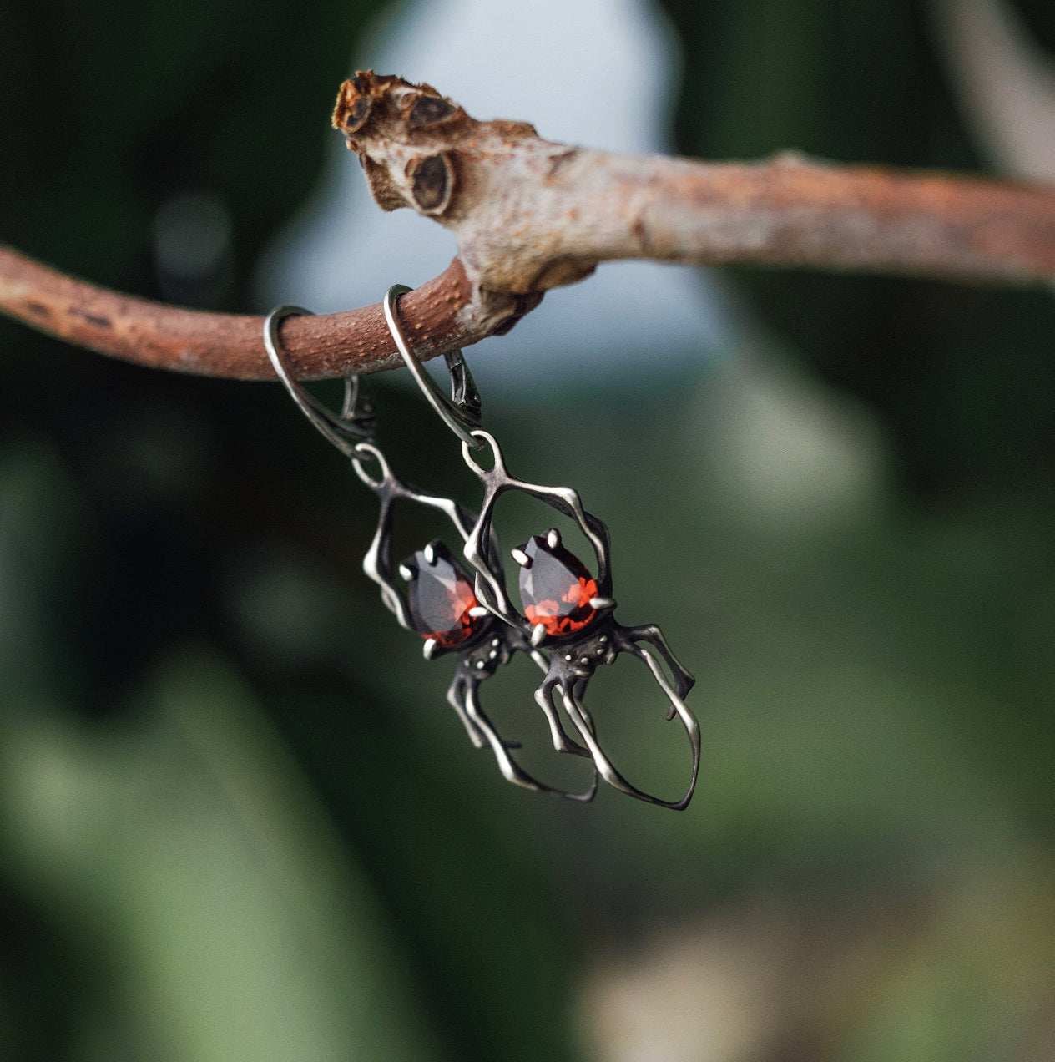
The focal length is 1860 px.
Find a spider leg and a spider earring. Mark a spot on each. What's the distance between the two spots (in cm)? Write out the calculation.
Spider leg: at (604, 760), depth: about 14.1 cm
Spider earring: at (554, 582), depth: about 14.2 cm
Gap in the image plane: about 1.4 cm
Depth gap = 14.2 - 14.1 = 0.1 cm
Total distance = sqrt(gap in the image plane^2 + depth gap^2) = sqrt(1.4^2 + 0.1^2) = 1.4 cm
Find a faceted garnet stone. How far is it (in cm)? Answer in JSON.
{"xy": [441, 597], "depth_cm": 15.2}
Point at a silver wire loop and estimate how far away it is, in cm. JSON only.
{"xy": [456, 369], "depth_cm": 15.1}
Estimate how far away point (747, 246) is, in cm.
10.7
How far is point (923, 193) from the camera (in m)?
0.102
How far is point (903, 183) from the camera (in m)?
0.103
